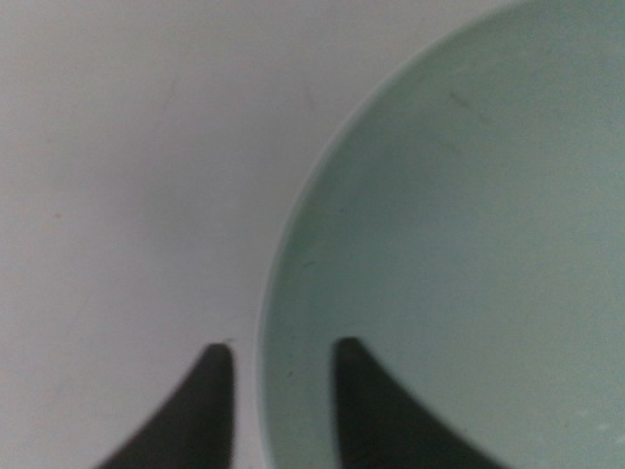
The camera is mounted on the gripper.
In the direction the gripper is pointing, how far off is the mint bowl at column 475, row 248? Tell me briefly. Estimated 56 millimeters.
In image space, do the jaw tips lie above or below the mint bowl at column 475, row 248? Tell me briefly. In the picture, the jaw tips are below the mint bowl at column 475, row 248.
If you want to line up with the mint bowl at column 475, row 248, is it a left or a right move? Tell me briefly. Going by the photo, right.
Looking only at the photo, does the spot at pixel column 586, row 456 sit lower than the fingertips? Yes.
